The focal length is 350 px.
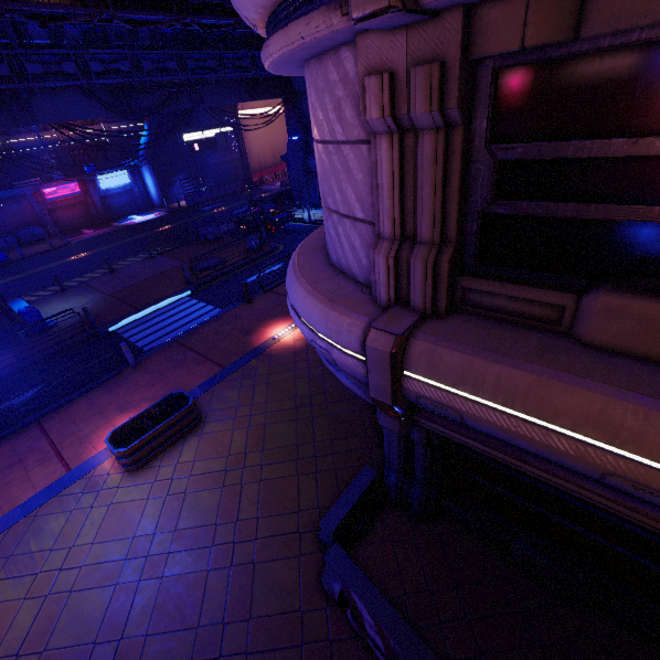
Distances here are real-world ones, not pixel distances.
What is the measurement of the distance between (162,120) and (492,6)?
4557 centimetres

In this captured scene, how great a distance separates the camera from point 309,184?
3006cm

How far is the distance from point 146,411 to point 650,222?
1062 centimetres

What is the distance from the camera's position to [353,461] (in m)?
8.37

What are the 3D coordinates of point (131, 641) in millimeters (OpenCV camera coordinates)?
(-3332, 5231, 5875)

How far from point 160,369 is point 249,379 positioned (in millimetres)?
3661

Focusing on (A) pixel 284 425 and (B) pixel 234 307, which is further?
(B) pixel 234 307

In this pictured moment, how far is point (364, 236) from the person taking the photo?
16.8ft

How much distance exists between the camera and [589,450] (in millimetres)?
3320

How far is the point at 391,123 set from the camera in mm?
3714

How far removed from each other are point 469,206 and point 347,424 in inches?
264

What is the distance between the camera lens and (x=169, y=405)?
9442 millimetres

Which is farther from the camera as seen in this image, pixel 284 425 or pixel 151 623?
pixel 284 425

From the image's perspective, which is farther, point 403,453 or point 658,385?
point 403,453

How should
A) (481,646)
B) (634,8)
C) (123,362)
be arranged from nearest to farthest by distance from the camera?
(634,8)
(481,646)
(123,362)

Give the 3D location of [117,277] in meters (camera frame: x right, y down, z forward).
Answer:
(-13.20, -3.27, 21.60)

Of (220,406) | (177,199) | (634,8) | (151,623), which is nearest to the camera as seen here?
(634,8)

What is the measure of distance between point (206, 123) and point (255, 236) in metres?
25.7

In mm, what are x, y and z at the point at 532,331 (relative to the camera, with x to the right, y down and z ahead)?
(2271, 16, 4022)

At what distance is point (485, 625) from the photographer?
5586mm

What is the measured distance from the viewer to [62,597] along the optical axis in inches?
258

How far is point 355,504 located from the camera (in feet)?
21.7

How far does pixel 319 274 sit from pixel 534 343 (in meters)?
3.50
